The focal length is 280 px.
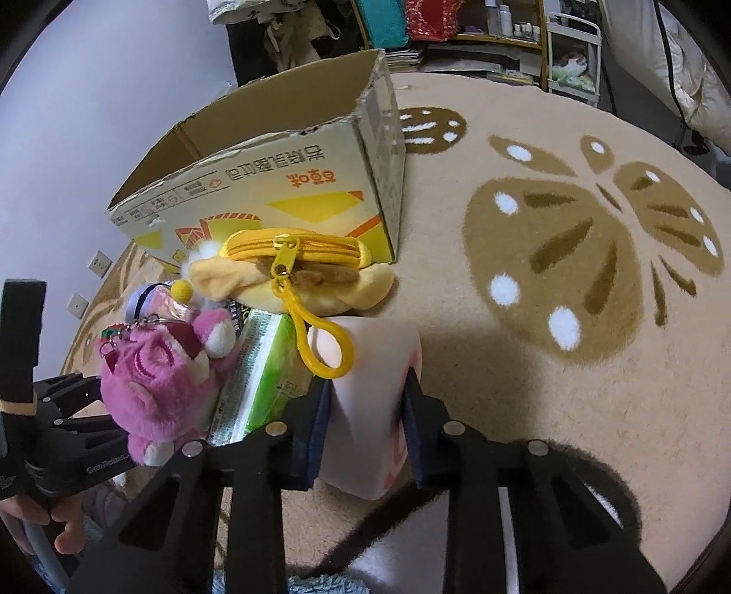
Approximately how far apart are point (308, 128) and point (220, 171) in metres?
0.058

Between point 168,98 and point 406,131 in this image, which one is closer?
point 406,131

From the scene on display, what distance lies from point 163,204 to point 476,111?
1.136 ft

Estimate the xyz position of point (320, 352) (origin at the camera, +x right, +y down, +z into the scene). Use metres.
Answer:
(-0.019, 0.020, 0.116)

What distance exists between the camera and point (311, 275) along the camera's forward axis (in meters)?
0.123

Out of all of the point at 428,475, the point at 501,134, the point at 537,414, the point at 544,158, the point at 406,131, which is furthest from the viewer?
the point at 406,131

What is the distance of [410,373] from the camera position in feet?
0.369

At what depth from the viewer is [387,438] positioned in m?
0.099

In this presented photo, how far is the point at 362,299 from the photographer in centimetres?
14.6

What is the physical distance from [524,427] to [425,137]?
27.7cm

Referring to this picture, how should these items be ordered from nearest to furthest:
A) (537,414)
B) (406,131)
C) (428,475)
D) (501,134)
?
1. (428,475)
2. (537,414)
3. (501,134)
4. (406,131)

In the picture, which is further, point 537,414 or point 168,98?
point 168,98

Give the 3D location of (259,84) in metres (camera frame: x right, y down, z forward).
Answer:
(-0.098, -0.204, 0.191)

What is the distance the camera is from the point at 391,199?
174mm

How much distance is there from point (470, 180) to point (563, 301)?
0.127m

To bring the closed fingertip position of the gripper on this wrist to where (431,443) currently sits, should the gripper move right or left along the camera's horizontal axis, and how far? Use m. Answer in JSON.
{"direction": "right", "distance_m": 0.018}

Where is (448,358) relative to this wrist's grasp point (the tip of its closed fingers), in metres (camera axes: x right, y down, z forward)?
(0.047, -0.005, 0.025)

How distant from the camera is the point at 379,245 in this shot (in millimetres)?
179

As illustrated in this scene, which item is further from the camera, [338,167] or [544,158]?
[544,158]

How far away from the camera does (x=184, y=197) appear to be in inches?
5.72

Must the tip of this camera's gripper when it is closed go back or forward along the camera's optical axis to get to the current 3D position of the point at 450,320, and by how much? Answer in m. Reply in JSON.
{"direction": "forward", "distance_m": 0.036}

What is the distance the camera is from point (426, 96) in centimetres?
31.3

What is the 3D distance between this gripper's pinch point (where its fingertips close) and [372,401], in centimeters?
2.8

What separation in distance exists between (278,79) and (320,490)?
32.0 centimetres

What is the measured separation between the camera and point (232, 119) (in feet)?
0.734

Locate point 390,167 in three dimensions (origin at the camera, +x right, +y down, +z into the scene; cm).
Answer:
(1.7, -9.0, 17.1)

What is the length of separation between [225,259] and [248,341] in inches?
1.65
